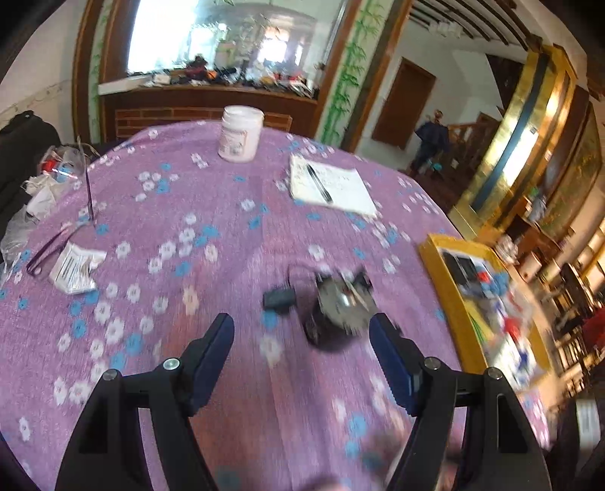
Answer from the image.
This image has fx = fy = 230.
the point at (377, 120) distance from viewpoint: 161 in
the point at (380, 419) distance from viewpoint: 7 in
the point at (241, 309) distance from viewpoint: 9 in
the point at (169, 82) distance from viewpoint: 30 in
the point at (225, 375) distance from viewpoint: 7 in
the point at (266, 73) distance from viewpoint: 36 in
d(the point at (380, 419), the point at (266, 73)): 53 in
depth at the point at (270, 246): 12 in
